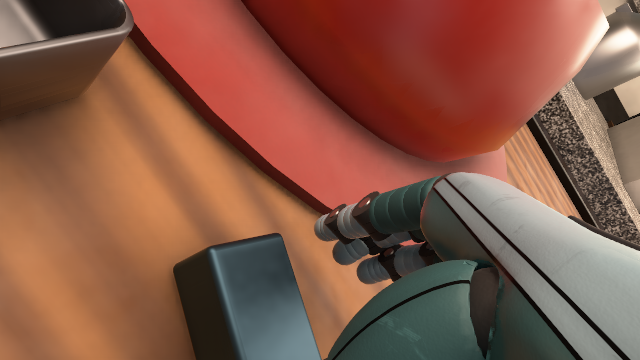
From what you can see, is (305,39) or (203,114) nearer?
(203,114)

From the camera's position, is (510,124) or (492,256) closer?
(492,256)

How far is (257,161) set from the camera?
0.216 meters

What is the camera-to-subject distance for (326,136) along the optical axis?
10.04 inches

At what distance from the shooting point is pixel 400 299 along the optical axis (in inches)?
3.17

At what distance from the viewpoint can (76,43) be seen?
12.3 centimetres

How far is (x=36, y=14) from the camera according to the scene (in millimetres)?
159

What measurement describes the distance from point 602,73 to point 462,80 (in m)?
1.671

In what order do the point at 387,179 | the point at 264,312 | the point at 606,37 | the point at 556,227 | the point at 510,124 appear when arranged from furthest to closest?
the point at 606,37
the point at 510,124
the point at 387,179
the point at 264,312
the point at 556,227

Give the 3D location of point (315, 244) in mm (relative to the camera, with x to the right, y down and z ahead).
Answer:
(-2, 35, 230)

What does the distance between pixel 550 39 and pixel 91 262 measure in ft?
0.901

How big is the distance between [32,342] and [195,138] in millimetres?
104

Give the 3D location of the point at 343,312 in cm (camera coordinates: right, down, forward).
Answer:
(1.3, 7.1, 22.5)

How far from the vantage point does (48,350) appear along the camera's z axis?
4.99 inches

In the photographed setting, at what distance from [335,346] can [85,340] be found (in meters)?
0.092

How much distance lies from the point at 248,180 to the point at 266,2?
10.4 cm

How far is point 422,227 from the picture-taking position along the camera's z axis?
10.7cm

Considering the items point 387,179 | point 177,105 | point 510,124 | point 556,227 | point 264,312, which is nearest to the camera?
point 556,227

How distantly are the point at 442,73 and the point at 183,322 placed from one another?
0.646ft

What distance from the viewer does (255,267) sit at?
159mm

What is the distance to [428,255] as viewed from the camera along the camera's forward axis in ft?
0.525

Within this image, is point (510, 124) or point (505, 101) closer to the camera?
point (505, 101)

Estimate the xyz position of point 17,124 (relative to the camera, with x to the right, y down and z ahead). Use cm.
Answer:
(-10.4, -1.9, 14.5)
